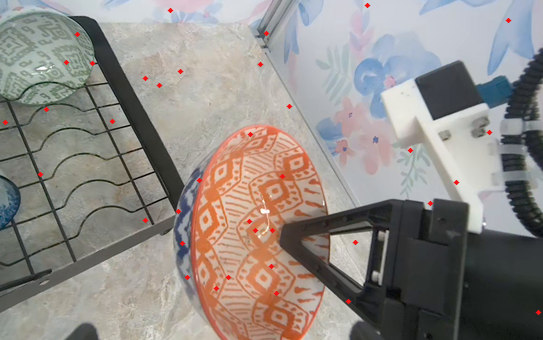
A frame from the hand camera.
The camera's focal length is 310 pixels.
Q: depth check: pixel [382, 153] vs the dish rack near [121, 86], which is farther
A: pixel [382, 153]
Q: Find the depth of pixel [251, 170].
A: 22.6 centimeters.
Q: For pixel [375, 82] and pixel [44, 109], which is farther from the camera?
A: Farther: pixel [375, 82]
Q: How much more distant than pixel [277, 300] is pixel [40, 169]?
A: I'd say 9.9 centimeters.
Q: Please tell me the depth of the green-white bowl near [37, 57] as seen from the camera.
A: It's about 35.8 centimeters away.
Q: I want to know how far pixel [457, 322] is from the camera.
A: Pixel [457, 322] sits about 15.8 centimeters away.
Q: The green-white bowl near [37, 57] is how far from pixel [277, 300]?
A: It's about 39.6 centimeters.
